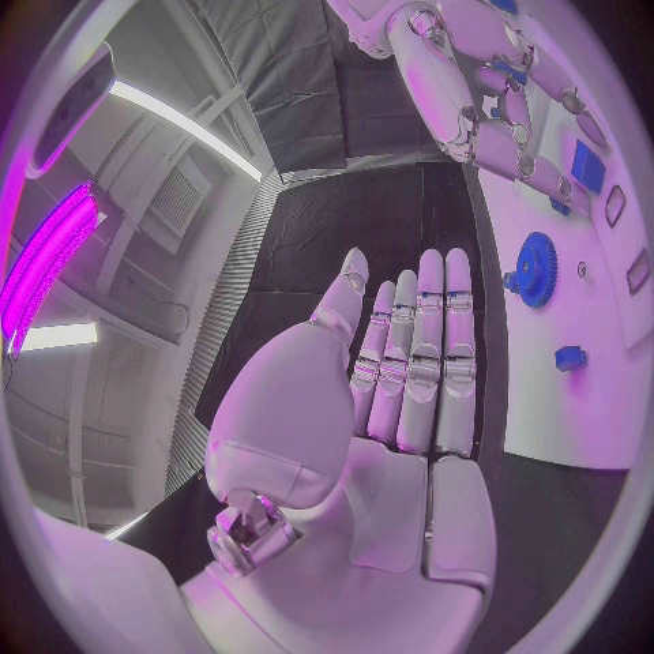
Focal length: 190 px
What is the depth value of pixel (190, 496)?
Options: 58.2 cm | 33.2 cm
58.2 cm
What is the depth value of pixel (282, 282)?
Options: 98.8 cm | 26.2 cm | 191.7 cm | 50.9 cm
98.8 cm
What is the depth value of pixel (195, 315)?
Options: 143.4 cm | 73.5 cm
143.4 cm
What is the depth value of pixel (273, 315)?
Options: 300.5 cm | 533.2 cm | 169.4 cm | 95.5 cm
95.5 cm
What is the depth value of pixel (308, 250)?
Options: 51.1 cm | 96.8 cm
96.8 cm
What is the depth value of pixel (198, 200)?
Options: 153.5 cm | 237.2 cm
153.5 cm
